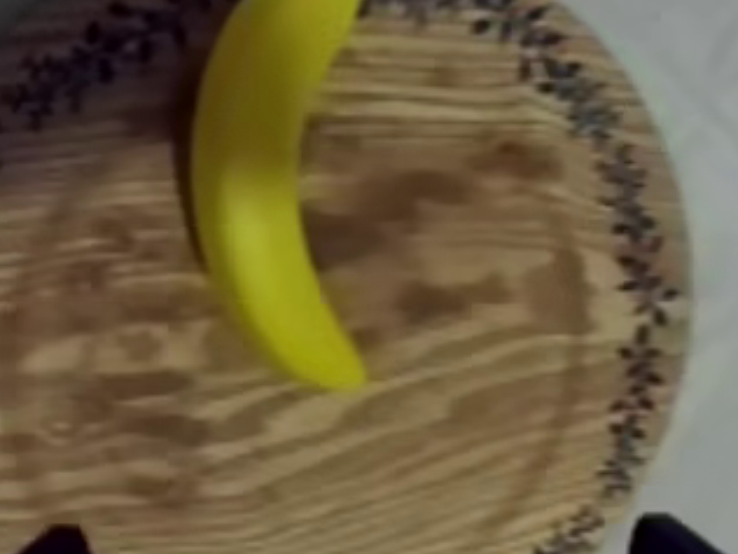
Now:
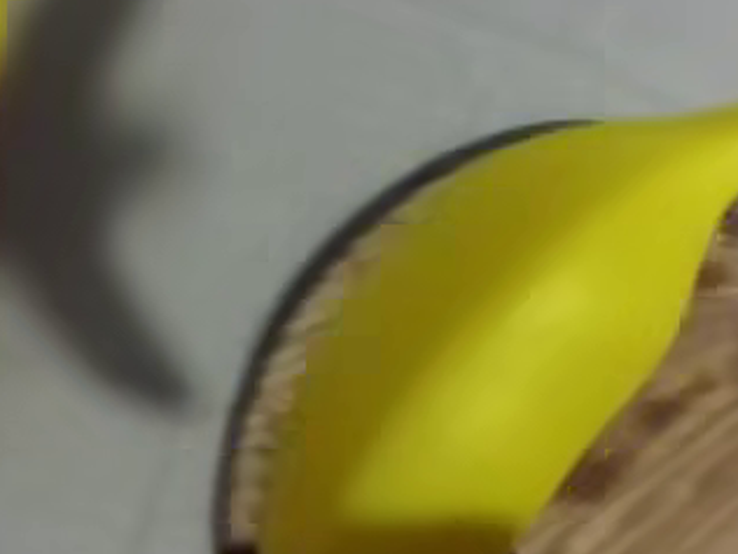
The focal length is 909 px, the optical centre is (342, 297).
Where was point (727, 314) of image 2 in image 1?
[513, 252]
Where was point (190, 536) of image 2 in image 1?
out of view
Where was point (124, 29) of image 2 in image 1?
out of view
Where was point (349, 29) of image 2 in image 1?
out of view
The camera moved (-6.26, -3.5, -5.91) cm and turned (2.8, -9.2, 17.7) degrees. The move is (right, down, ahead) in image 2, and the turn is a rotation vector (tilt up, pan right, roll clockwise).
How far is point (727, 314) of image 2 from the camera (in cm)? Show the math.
Same point in image 1: (513, 252)
Lens distortion: too large to triangulate
Estimated depth: about 38.0 cm
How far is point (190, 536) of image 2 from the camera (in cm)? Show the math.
Same point in image 1: out of view, so can't triangulate
Estimated depth: about 34.7 cm
